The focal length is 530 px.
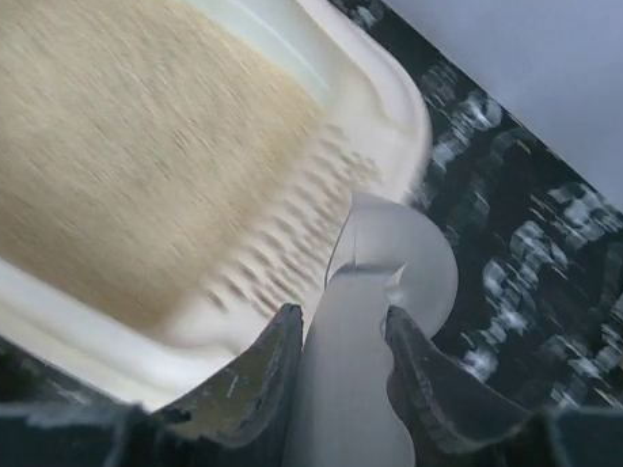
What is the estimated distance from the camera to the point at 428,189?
447mm

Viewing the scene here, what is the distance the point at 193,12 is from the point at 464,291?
31.1cm

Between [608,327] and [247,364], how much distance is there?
1.483ft

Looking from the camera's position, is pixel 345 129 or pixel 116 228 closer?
pixel 345 129

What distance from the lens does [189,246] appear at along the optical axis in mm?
391

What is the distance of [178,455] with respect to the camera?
0.043m

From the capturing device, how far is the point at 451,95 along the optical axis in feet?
1.540

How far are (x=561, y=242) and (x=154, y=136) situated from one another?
35.1 cm

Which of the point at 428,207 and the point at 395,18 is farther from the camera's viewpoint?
the point at 395,18

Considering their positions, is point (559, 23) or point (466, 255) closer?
point (559, 23)

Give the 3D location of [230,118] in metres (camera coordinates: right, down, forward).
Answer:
(-0.061, -0.086, 0.410)

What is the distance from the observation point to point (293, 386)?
0.365ft

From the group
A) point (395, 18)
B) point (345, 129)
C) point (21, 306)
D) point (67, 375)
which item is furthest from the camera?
point (395, 18)

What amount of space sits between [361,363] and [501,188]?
0.376 metres

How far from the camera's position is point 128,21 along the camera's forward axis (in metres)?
0.409

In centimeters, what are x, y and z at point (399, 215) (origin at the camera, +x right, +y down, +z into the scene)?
(3.3, -0.7, 19.6)

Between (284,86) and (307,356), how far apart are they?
331mm

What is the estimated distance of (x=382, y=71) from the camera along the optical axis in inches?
13.39

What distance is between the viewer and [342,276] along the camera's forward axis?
6.79 inches

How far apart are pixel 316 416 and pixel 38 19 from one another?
15.27 inches

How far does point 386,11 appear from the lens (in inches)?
18.77

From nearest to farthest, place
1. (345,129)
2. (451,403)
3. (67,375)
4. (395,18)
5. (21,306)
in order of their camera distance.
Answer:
(451,403)
(21,306)
(345,129)
(67,375)
(395,18)

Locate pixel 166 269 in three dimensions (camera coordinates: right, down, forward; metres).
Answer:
(-0.103, 0.026, 0.388)
